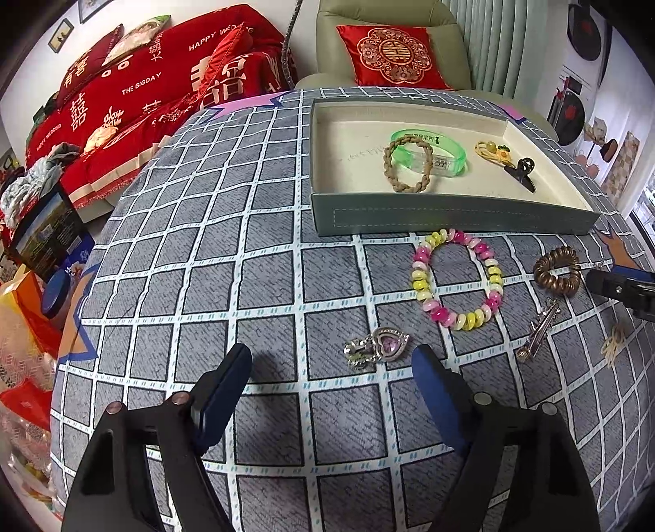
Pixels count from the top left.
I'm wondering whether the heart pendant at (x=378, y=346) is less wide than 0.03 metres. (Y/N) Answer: Y
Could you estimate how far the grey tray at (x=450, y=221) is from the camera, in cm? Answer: 16
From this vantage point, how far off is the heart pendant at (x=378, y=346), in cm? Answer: 12
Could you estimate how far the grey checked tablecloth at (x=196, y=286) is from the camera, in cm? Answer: 15
